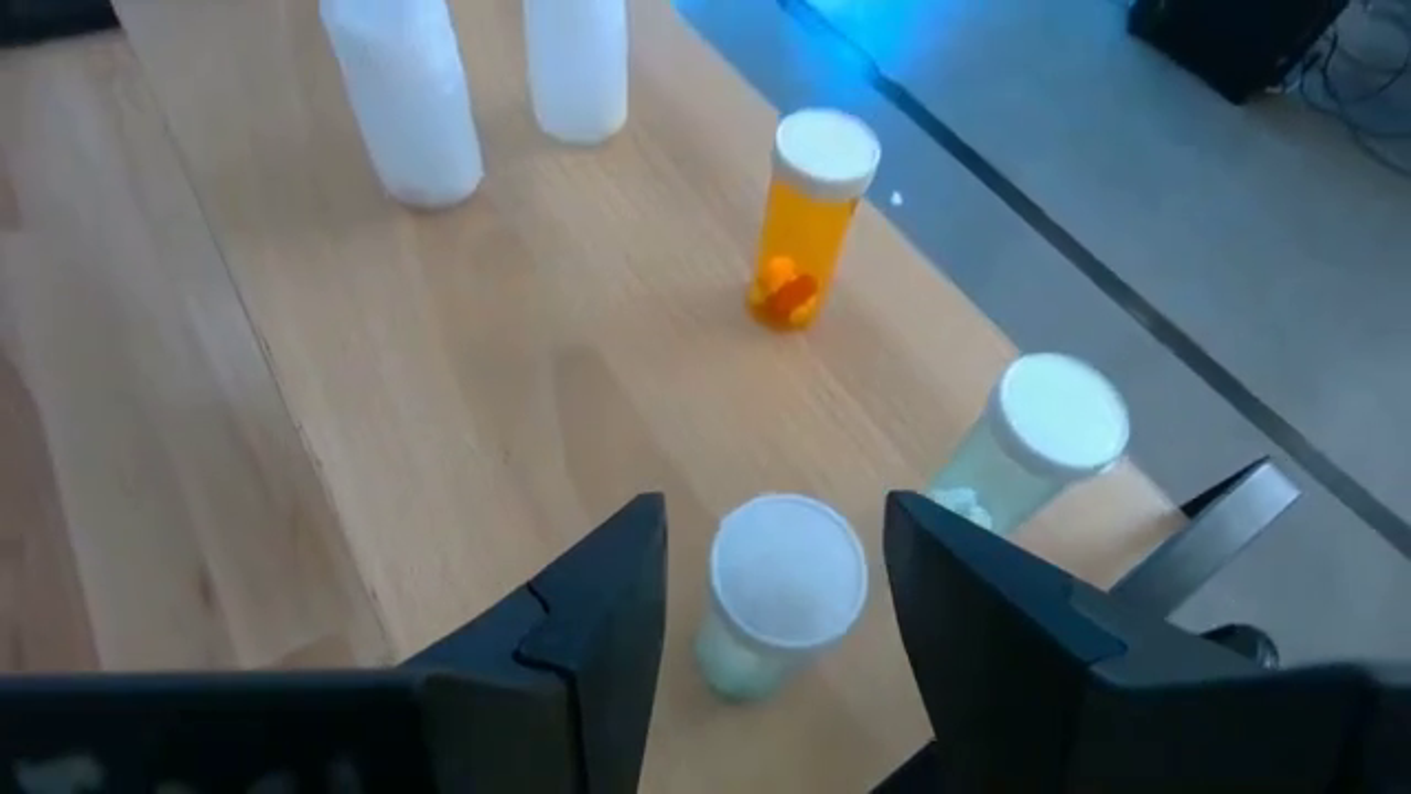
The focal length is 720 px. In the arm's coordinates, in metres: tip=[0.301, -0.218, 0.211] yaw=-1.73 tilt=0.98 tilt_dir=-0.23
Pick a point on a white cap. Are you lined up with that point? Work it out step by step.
White cap: pixel (785, 550)
Where the gripper would land if lowered vertically: (776, 547)
Offset right in the picture: about 0.002 m
Offset up in the picture: about -0.001 m
Picture right, in the arm's axes = (cos(yaw), sin(yaw)) = (cos(-1.73), sin(-1.73)) = (-0.159, -0.987)
Picture up, in the arm's axes = (-sin(yaw), cos(yaw)) = (0.987, -0.159)
Move = offset right * picture right + offset up * picture up = 0.002 * (-0.159, -0.987) + (-0.001) * (0.987, -0.159) = (-0.001, -0.002) m
Target = tip + move = (0.301, -0.218) + (-0.001, -0.002) = (0.300, -0.220) m
Length of the move = sqrt((-0.001)^2 + (-0.002)^2) = 0.002 m
Lined up (within 0.02 m)? 0.002 < 0.02, so yes
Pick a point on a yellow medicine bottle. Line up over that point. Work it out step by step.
Yellow medicine bottle: pixel (825, 142)
Where the gripper would land if lowered vertically: (776, 547)
Offset right in the picture: about 0.017 m
Offset up in the picture: about 0.104 m
Picture right, in the arm's axes = (cos(yaw), sin(yaw)) = (cos(-1.73), sin(-1.73)) = (-0.159, -0.987)
Picture up, in the arm's axes = (-sin(yaw), cos(yaw)) = (0.987, -0.159)
Move = offset right * picture right + offset up * picture up = 0.017 * (-0.159, -0.987) + 0.104 * (0.987, -0.159) = (0.100, -0.033) m
Target = tip + move = (0.301, -0.218) + (0.100, -0.033) = (0.401, -0.251) m
Length of the move = sqrt(0.100^2 + (-0.033)^2) = 0.105 m
Lined up to begin with (within 0.02 m)? 0.105 >= 0.02, so no
